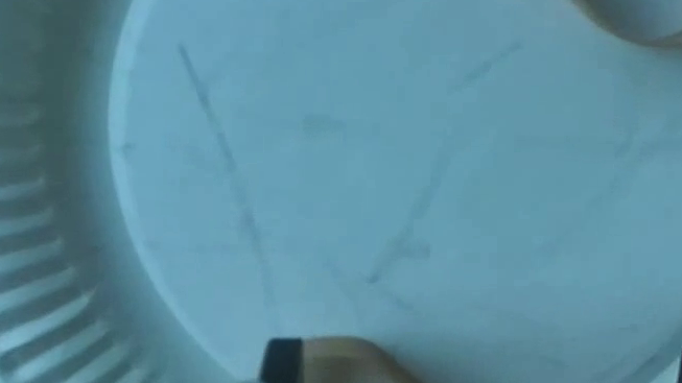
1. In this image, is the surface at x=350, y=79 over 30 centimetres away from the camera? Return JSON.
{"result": false}
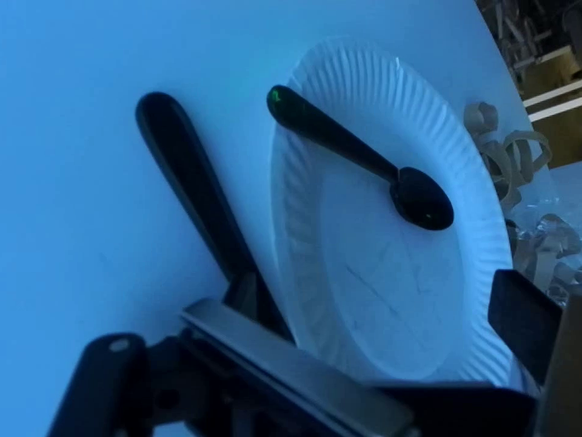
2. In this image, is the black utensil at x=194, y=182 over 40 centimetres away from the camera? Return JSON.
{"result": false}
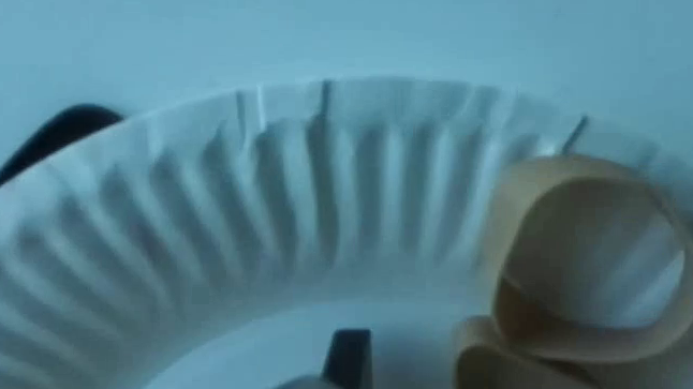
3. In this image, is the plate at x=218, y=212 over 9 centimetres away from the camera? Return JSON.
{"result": true}
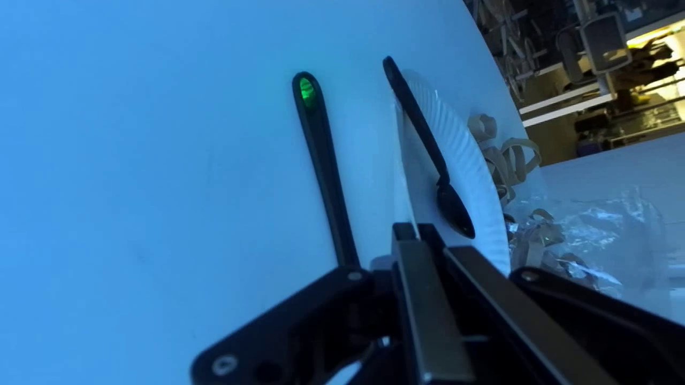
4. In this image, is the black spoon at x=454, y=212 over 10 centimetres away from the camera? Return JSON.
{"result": true}
